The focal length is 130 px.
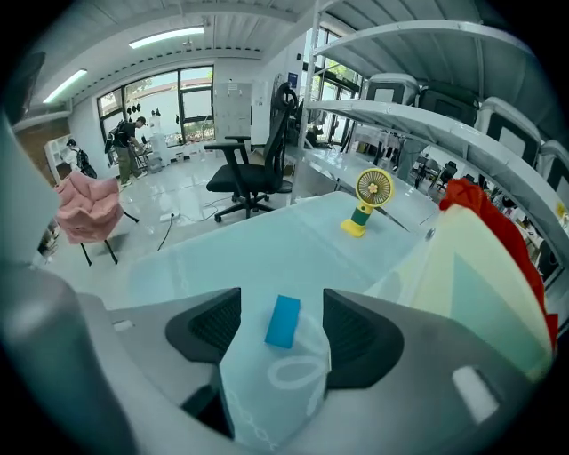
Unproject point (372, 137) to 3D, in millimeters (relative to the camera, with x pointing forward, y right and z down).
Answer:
(1432, 1221, -1189)

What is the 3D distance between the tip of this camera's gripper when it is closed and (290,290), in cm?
9.0

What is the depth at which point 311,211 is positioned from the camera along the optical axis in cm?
34.0

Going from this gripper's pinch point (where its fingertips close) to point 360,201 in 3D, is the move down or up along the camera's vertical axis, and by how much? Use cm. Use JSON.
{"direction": "up", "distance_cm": 10.3}

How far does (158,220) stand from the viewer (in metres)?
1.134

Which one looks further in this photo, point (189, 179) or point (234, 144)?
point (189, 179)

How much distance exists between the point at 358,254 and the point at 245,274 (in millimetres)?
217

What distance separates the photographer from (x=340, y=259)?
232 millimetres

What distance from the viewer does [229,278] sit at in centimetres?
18.6

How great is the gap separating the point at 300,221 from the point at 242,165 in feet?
3.628

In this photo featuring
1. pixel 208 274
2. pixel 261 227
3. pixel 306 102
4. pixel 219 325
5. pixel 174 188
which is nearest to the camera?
pixel 219 325

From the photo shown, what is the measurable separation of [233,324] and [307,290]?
0.428 ft

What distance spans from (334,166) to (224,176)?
0.791 m

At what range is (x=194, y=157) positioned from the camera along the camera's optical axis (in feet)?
8.922

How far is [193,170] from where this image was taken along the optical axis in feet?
7.518

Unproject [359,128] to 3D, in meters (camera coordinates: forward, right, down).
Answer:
(1.506, 1.096, -1.367)

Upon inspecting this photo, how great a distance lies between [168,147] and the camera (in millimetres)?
2687

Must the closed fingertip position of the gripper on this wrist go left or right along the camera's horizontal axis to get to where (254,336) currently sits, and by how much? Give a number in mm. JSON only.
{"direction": "left", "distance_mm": 27}

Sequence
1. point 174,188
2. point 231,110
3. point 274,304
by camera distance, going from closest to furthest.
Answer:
point 274,304, point 174,188, point 231,110

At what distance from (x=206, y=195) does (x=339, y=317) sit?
189.4 cm

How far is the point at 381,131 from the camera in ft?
4.268

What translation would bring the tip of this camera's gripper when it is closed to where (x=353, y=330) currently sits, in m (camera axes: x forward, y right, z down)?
(-0.054, 0.043, 0.001)

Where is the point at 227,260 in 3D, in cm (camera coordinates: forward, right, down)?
(20.8, -9.3, 6.2)

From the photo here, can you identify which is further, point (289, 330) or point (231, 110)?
point (231, 110)

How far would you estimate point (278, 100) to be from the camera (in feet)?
2.437

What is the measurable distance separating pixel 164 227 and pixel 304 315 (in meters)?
1.542

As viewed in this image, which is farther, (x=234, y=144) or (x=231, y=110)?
(x=231, y=110)
